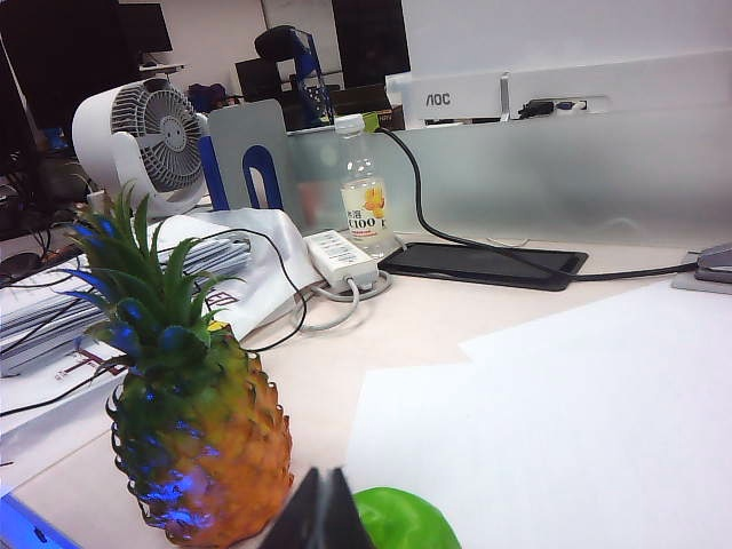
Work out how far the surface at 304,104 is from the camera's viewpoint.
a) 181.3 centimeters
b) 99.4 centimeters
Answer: b
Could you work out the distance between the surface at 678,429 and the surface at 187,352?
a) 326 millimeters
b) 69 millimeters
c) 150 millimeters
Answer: a
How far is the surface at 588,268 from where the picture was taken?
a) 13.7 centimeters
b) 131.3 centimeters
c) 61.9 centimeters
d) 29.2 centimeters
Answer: c
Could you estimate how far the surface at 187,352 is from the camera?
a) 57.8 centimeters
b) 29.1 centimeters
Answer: b
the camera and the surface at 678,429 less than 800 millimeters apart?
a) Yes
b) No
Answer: a
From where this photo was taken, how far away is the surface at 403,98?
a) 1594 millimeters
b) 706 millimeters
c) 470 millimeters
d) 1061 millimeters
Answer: d
